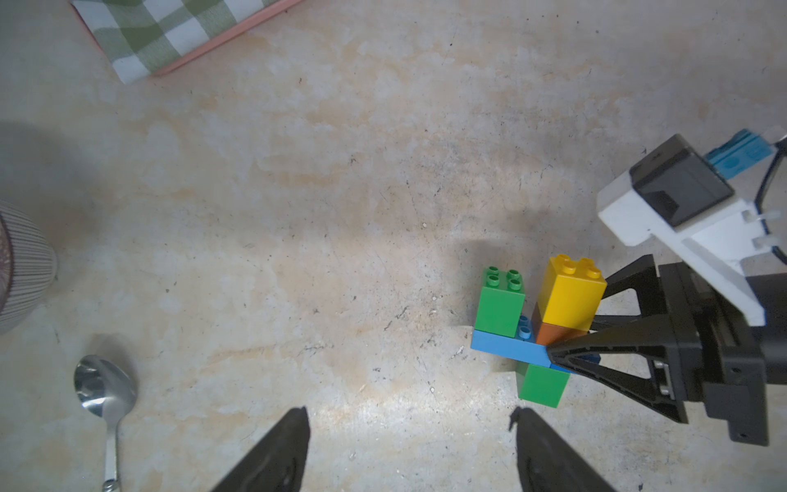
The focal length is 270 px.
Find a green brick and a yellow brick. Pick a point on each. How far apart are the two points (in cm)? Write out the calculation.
Green brick: at (501, 301), depth ≈ 19.1 cm
Yellow brick: at (575, 284), depth ≈ 17.3 cm
Gap across the image ≈ 4.2 cm
Depth gap = 19.1 - 17.3 = 1.8 cm
Straight-line distance = sqrt(gap across the image^2 + depth gap^2) = sqrt(4.2^2 + 1.8^2) = 4.6 cm
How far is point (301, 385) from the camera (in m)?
0.230
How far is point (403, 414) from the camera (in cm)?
24.1
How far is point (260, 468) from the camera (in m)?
0.066
